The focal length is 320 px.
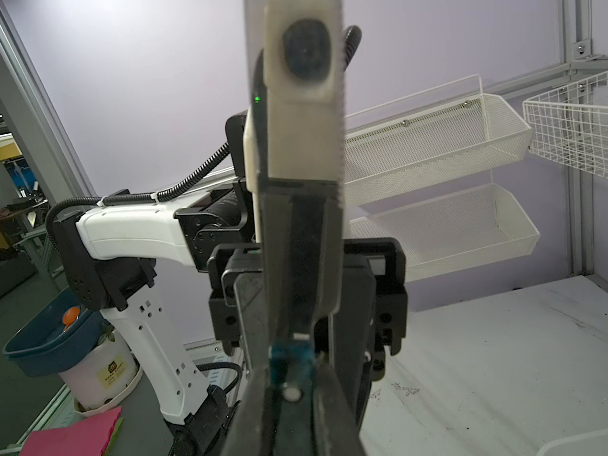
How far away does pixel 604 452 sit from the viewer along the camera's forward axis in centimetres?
41.3

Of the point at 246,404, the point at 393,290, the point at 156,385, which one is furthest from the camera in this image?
the point at 156,385

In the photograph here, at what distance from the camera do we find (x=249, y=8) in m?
0.052

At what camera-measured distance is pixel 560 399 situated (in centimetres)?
51.8

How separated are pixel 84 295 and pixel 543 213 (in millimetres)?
849

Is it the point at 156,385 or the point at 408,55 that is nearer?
the point at 156,385

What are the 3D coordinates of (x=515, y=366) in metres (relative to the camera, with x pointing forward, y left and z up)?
(0.581, -0.352, -0.214)

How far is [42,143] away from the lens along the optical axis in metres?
0.681

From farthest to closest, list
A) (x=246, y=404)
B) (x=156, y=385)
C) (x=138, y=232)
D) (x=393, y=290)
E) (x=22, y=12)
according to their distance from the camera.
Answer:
(x=22, y=12)
(x=156, y=385)
(x=138, y=232)
(x=393, y=290)
(x=246, y=404)

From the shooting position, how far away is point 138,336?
1.448 feet

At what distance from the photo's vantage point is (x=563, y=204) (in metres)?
0.698

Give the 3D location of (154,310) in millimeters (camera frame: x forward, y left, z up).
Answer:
(458, 212, -107)

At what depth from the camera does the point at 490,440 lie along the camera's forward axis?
49.8 cm

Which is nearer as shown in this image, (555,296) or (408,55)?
(408,55)

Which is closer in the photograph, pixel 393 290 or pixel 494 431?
pixel 393 290

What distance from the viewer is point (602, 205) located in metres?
0.650

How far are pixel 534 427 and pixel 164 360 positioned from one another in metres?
0.530

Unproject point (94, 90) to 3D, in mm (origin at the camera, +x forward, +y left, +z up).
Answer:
(636, 439, 271)

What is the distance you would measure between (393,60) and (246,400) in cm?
64.2

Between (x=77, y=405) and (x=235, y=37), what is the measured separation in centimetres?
85.4

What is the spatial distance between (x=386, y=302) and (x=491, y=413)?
49.0cm

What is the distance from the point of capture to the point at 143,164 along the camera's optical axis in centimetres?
69.2
